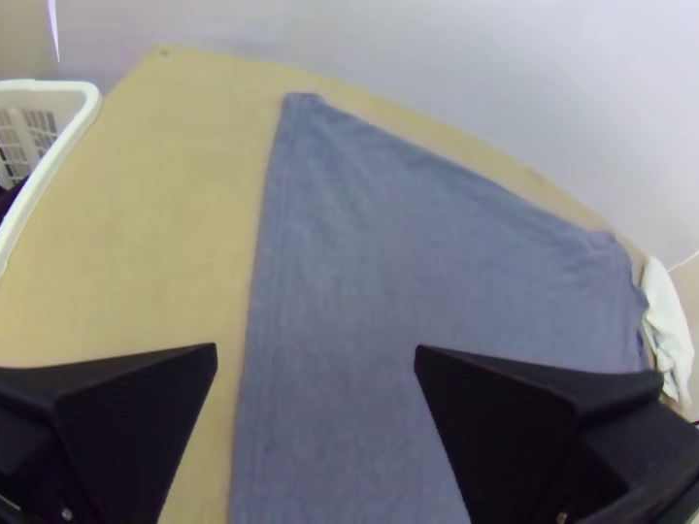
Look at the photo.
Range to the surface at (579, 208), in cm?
Approximately 50.0 cm.
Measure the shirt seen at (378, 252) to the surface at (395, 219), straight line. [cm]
Approximately 4.5 cm.
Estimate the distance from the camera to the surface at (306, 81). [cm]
Approximately 38.0 cm.
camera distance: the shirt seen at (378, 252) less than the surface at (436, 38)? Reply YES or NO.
YES.
